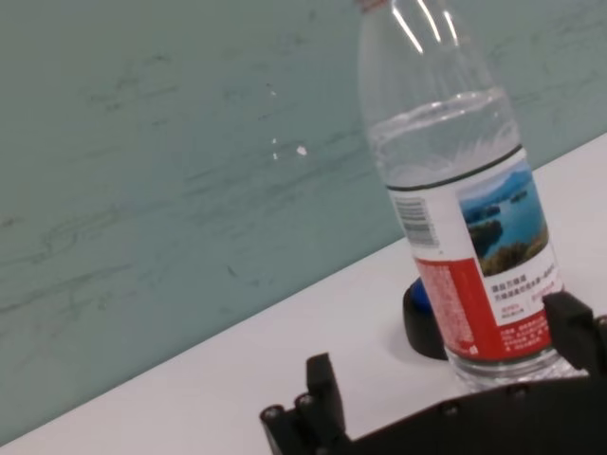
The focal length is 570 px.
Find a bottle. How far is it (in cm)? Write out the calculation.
Location: (450, 154)
Edges: (395, 210), (528, 167)
Apparent span = sqrt((528 - 395)^2 + (210 - 167)^2) = 140 px
Actual span ≈ 5.9 cm
Depth = focal length * actual span / apparent span = 570 * 5.9 / 140 = 24.0 cm
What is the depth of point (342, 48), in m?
0.532
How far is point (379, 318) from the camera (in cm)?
43.5
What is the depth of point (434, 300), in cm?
27.5
